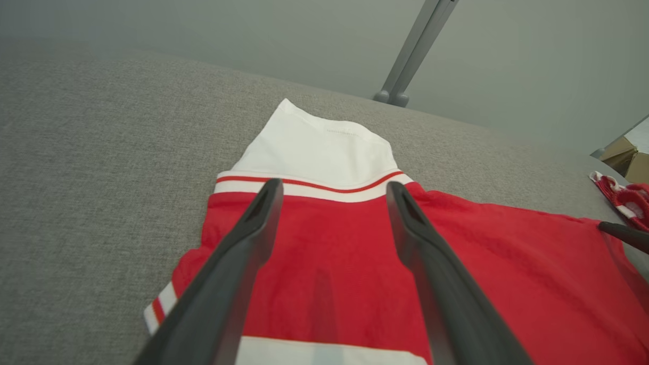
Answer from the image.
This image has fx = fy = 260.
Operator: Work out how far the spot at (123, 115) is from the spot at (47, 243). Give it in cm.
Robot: 10.3 cm
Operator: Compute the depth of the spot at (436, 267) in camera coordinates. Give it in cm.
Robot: 7.2 cm
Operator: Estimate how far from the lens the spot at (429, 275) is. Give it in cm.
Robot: 7.2 cm
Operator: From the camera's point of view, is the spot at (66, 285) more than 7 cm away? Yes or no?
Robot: Yes
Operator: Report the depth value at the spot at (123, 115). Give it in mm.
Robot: 188 mm
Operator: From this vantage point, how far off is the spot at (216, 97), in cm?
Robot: 23.3 cm
